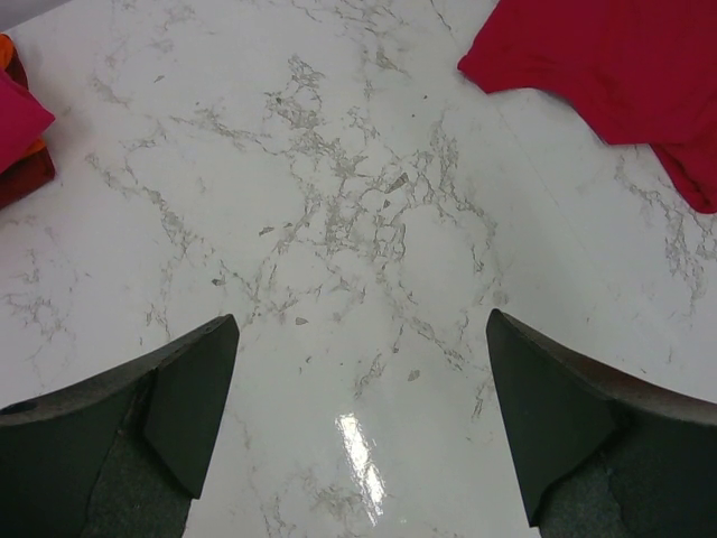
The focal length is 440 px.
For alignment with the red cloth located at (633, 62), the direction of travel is right.
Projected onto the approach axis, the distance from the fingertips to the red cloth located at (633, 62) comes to 29.5 centimetres.
